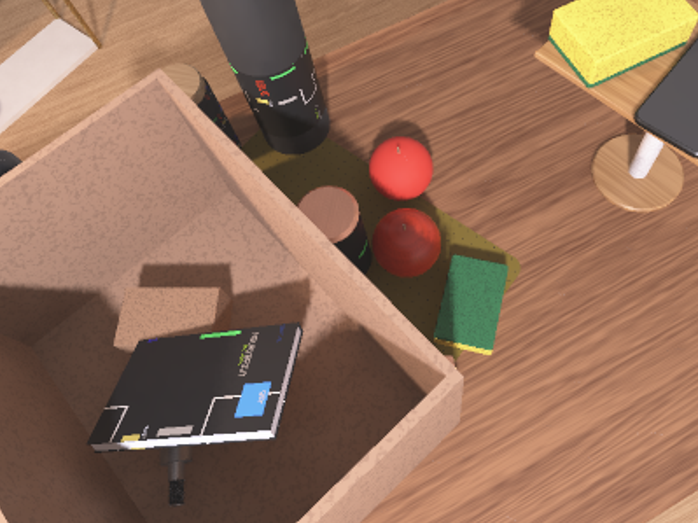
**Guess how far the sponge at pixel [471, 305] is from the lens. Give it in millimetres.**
Approximately 661 millimeters.

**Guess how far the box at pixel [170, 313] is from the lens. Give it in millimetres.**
Approximately 680 millimeters.

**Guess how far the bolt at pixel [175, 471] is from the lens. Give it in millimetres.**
Approximately 643 millimeters.

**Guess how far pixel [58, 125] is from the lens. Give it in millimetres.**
Approximately 1682 millimeters.

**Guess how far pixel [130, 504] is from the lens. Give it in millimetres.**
Approximately 648 millimeters.

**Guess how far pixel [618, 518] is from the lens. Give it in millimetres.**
Approximately 587 millimeters.

